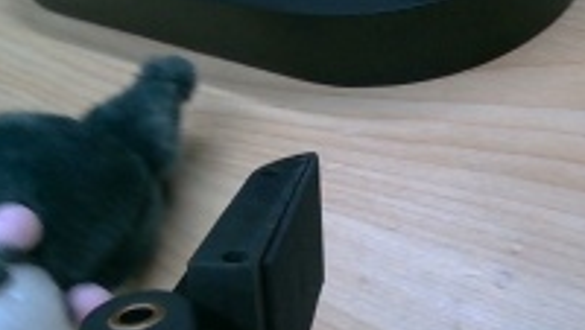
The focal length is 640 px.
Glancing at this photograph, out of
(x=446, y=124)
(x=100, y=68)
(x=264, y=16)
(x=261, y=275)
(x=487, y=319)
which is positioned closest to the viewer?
(x=261, y=275)

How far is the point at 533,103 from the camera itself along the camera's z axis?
7.51 inches

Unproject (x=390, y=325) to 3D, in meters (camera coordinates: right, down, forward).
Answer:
(0.024, 0.040, 0.154)

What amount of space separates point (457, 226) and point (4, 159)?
11.2cm

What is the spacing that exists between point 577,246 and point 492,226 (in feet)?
0.075

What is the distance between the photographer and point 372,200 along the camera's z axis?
0.184 metres

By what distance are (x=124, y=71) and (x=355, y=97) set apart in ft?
0.332

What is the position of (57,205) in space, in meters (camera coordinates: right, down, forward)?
(-0.053, 0.010, 0.161)

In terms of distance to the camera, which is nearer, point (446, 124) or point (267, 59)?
point (446, 124)

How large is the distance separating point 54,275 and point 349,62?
11.1 centimetres

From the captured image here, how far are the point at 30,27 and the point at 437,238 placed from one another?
0.229 metres

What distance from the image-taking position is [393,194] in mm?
182

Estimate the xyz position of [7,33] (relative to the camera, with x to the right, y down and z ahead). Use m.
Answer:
(-0.125, -0.059, 0.317)

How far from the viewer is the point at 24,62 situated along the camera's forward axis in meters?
0.294

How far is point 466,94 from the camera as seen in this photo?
0.664 ft

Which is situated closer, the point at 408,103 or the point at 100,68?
the point at 408,103

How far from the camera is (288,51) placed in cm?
22.4

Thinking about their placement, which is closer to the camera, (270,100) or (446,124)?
(446,124)

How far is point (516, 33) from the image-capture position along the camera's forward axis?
0.678 ft

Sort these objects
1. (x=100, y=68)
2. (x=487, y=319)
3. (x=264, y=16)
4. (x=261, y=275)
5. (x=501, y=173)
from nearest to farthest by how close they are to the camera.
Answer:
1. (x=261, y=275)
2. (x=487, y=319)
3. (x=501, y=173)
4. (x=264, y=16)
5. (x=100, y=68)

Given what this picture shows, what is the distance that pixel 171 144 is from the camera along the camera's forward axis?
0.203 meters

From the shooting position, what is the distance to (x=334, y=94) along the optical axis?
0.221 m

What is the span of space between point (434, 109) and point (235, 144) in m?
0.067
